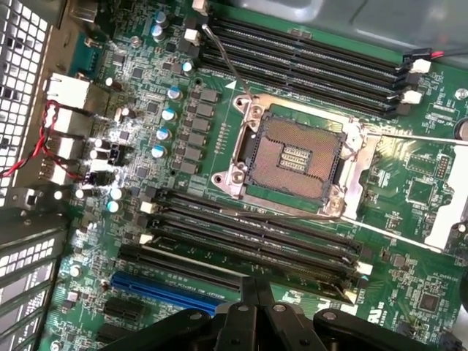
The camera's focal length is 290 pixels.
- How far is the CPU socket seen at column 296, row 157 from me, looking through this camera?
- 20 centimetres
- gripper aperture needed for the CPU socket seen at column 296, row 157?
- 6 centimetres
